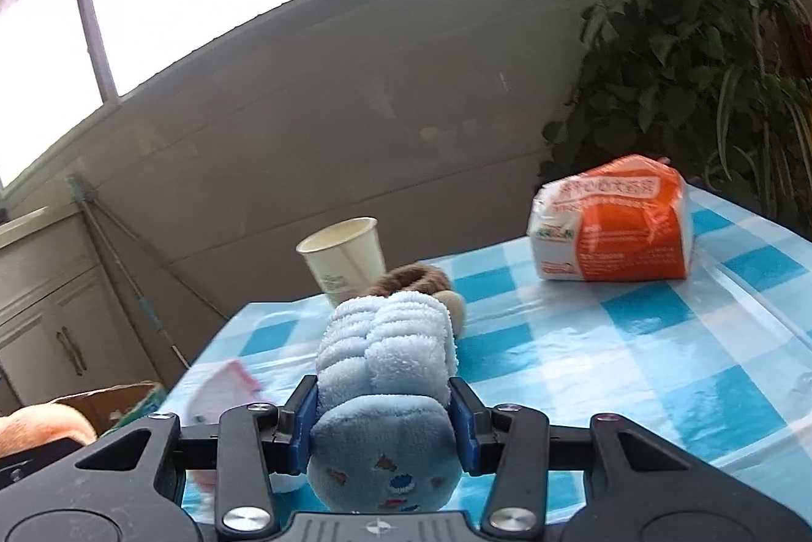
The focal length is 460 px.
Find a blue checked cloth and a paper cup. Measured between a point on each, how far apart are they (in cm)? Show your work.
Blue checked cloth: pixel (760, 363), depth ≈ 18.4 cm
Paper cup: pixel (342, 255), depth ≈ 38.9 cm
Difference in the image plane ≈ 25.1 cm
Depth difference = 38.9 - 18.4 = 20.5 cm
Distance = sqrt(difference in the image plane^2 + depth difference^2) = sqrt(25.1^2 + 20.5^2) = 32.4 cm
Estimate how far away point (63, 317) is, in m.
1.04
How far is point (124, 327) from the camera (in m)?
1.25
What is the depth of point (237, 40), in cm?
91.5
